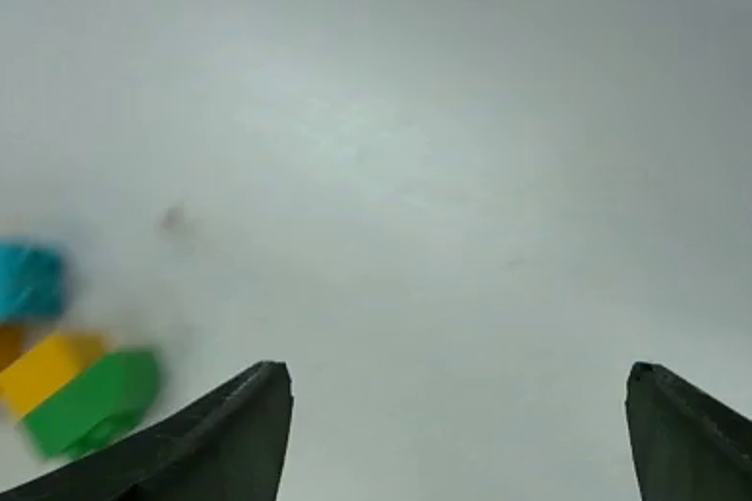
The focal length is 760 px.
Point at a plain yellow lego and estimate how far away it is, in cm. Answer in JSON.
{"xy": [60, 356], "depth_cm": 28.4}
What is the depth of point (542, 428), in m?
0.29
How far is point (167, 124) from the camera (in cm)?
32.0
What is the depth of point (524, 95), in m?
0.30
